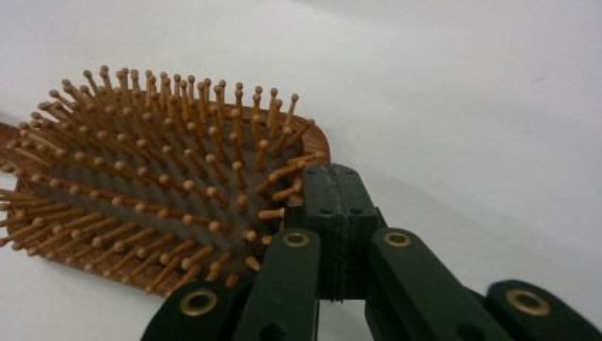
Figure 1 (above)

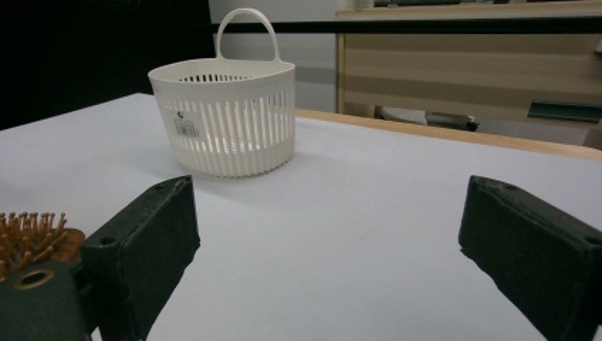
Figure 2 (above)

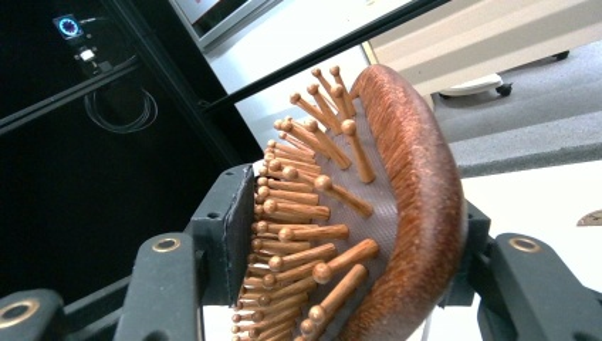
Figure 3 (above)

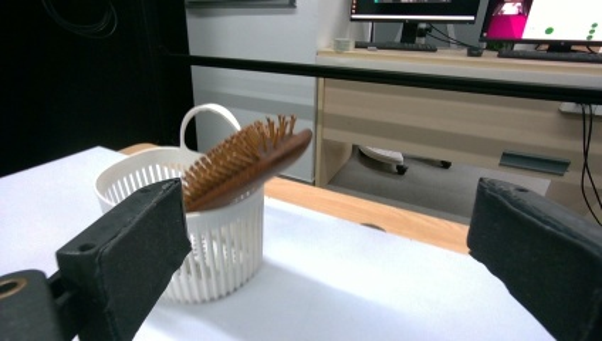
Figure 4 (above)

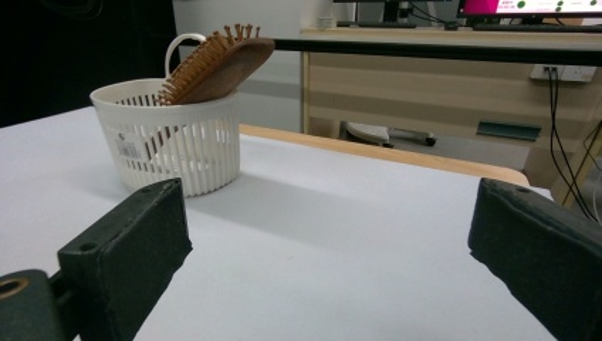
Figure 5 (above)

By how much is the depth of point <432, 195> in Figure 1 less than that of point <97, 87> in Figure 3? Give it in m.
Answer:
1.050 m
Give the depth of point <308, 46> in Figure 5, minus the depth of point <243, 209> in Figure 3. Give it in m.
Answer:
1.029 m
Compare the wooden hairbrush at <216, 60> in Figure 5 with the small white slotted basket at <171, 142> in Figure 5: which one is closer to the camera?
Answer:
the wooden hairbrush
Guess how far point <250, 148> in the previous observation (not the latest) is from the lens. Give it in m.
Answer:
0.215 m
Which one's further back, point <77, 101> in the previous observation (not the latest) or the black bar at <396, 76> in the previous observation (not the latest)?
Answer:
point <77, 101> in the previous observation (not the latest)
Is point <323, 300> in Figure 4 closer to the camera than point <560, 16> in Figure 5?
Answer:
yes
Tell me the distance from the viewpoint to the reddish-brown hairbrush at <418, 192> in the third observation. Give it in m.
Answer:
0.068 m
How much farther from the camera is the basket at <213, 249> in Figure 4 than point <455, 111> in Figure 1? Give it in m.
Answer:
0.111 m
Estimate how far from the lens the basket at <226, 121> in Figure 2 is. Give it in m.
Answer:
0.286 m
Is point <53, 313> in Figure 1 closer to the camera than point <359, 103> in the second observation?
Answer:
yes
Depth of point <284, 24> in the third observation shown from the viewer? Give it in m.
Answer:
1.263 m
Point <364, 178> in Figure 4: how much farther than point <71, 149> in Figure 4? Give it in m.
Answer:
0.460 m
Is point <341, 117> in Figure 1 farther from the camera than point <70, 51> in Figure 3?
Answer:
no
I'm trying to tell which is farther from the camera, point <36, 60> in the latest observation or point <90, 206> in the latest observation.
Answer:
point <36, 60> in the latest observation
